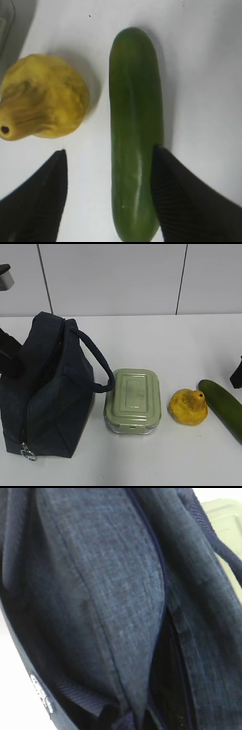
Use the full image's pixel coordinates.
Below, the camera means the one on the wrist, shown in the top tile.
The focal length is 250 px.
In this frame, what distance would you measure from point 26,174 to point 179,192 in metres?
0.209

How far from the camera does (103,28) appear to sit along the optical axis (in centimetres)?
22.1

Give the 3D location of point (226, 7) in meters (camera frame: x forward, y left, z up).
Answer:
(0.197, -0.083, 0.090)

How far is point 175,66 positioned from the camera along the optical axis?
210mm

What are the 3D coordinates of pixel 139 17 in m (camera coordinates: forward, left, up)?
(0.213, -0.016, 0.090)

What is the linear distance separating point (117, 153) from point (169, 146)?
2.01 inches

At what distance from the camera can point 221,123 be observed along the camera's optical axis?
0.206 m

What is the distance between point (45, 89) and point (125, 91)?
59 millimetres

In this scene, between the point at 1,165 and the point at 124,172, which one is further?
the point at 1,165

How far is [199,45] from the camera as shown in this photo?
0.204 m

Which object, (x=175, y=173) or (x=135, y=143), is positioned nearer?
(x=175, y=173)

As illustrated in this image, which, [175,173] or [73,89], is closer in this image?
[175,173]

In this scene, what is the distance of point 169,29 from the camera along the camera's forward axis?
0.684 ft

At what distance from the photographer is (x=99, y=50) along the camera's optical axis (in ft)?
0.734

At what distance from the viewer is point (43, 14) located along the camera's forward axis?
9.18 inches

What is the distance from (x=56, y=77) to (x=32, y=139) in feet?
0.301

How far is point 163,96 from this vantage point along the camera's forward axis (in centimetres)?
21.5
